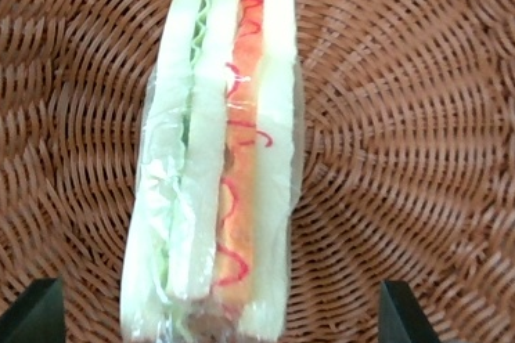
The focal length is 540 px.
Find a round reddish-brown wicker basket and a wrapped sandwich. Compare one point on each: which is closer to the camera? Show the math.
Round reddish-brown wicker basket: at (485, 53), depth: about 25.2 cm
Wrapped sandwich: at (218, 179), depth: about 16.6 cm
Depths: 16.6 < 25.2
Closer to the camera: wrapped sandwich
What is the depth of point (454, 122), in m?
0.256
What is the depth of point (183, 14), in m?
0.203
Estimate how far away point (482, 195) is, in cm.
26.1
